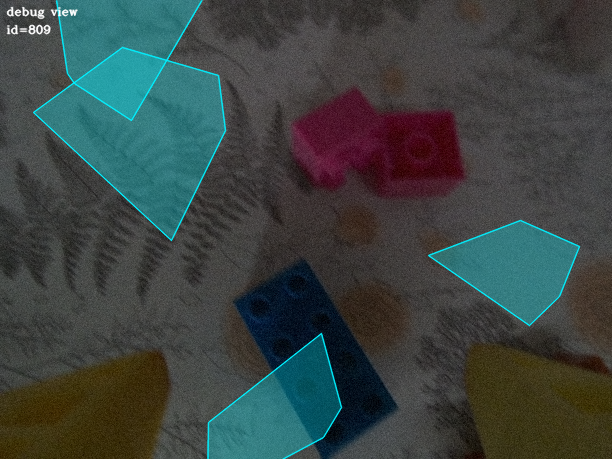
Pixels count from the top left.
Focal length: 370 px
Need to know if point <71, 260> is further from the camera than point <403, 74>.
No
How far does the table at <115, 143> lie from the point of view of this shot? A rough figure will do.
17cm
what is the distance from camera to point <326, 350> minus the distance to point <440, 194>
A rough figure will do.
-3cm
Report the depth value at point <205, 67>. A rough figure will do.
19cm
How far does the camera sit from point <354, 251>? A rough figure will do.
16cm
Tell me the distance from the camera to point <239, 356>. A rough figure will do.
15cm
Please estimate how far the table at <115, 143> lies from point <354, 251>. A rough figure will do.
12cm
